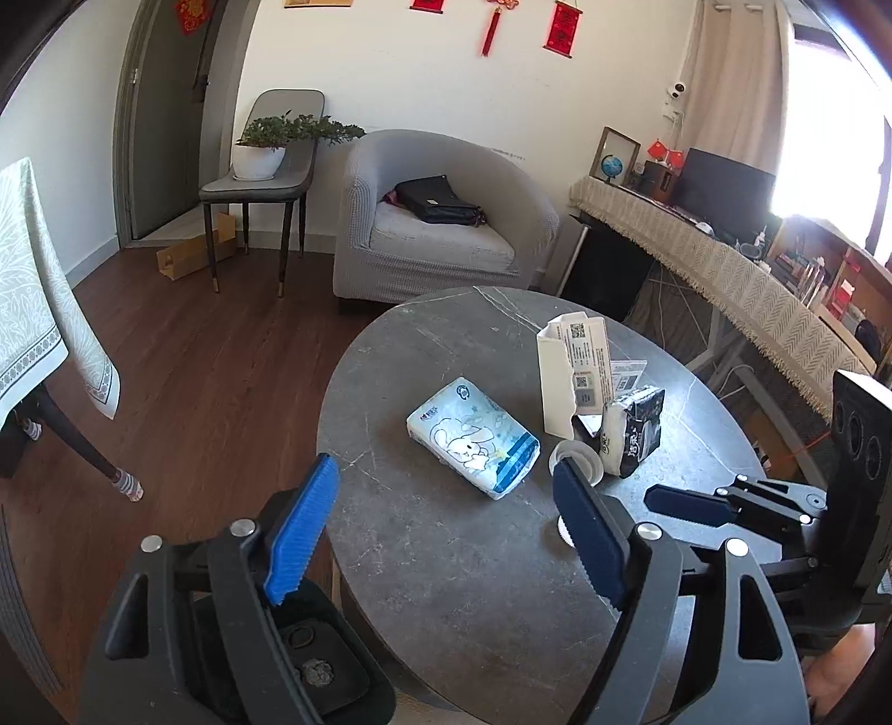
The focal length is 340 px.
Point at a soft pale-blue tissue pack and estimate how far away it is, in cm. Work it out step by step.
Location: (472, 436)
Edge pixels: (429, 399), (522, 479)
Apparent size = sqrt((522 - 429)**2 + (479 - 399)**2) = 123 px
Real size ~ 7.6 cm
Distance from the camera = focal length * real size / apparent size = 340 * 7.6 / 123 = 21.0 cm
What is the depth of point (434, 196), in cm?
119.5
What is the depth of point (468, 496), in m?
0.192
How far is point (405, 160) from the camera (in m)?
1.209
